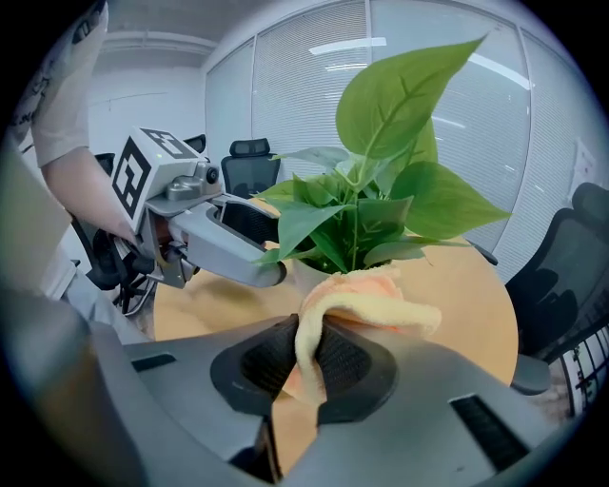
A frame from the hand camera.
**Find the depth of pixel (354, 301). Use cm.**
8.8

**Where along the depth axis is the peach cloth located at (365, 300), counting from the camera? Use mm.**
88

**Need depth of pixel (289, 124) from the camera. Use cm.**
97.9

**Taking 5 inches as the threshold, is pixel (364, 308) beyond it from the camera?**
No.

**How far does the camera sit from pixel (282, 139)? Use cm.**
107.5

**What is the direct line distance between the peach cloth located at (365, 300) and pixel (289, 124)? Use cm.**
136.6

